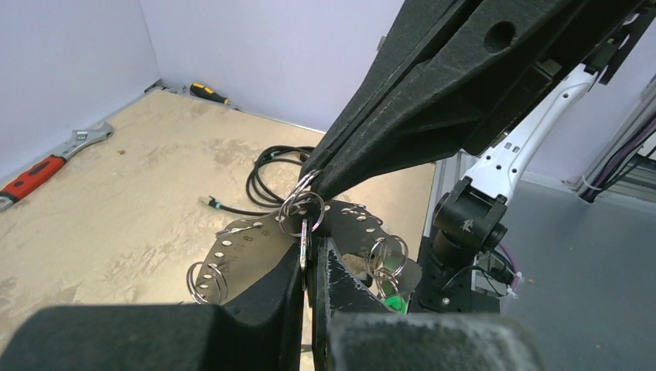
[request] Range to the point at x=600, y=70?
[reply] It's about 0.391 m away.
[request] Find the distance between the point at x=603, y=143 and the point at x=492, y=296.
[reply] Straight line: 0.385 m.
[request] Which object, the point at x=58, y=217 or the point at x=603, y=143, has more distance to the camera?
[reply] That would be the point at x=603, y=143.
